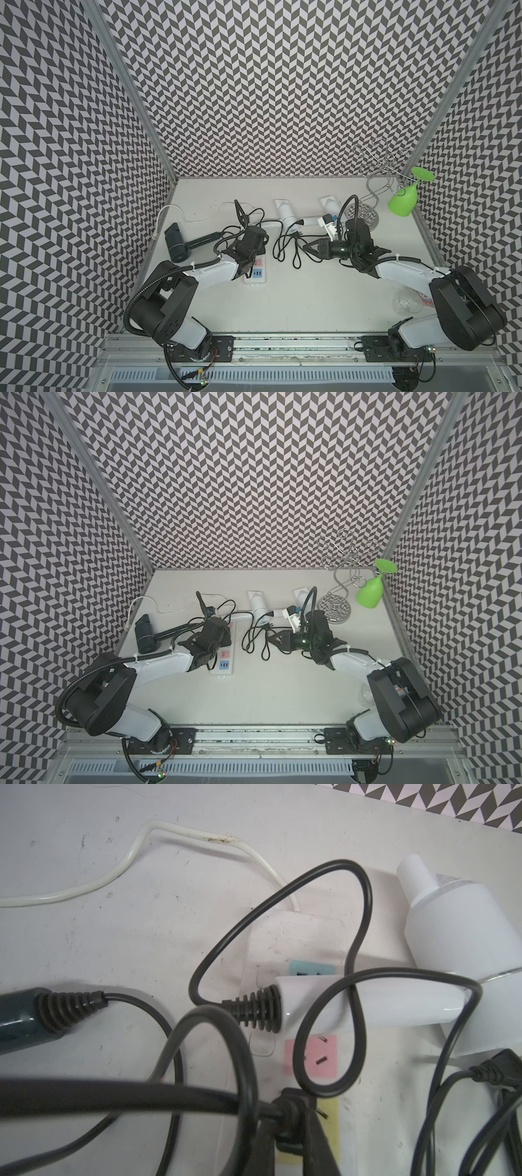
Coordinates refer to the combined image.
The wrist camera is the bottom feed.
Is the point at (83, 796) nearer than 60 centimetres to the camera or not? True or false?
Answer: True
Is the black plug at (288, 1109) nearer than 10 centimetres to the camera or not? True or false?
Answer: True
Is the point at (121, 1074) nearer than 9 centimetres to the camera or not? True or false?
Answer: False
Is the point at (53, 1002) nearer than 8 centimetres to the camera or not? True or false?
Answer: False
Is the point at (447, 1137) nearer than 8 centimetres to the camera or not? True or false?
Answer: False
